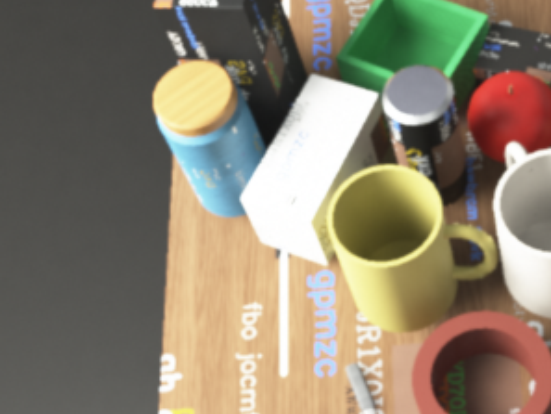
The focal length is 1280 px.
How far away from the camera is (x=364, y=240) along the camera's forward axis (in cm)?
100.5

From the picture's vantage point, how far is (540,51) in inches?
41.32

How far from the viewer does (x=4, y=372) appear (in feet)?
6.04

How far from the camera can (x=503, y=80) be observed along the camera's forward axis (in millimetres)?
1008

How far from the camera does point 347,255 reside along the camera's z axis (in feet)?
2.97

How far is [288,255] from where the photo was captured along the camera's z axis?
1.05 metres

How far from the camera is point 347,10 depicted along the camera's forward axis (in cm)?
116.3

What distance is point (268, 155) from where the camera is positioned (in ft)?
3.33
